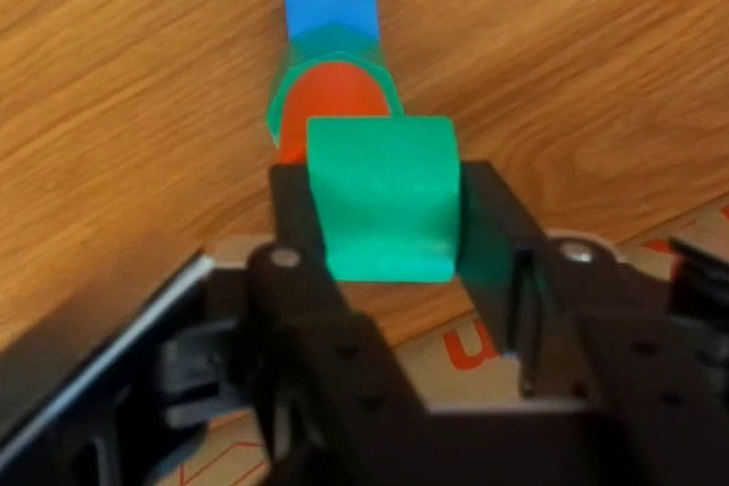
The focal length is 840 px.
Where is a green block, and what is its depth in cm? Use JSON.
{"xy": [379, 158], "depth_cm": 16.5}
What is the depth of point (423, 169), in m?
0.164
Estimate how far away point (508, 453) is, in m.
0.089
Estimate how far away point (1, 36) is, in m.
0.328
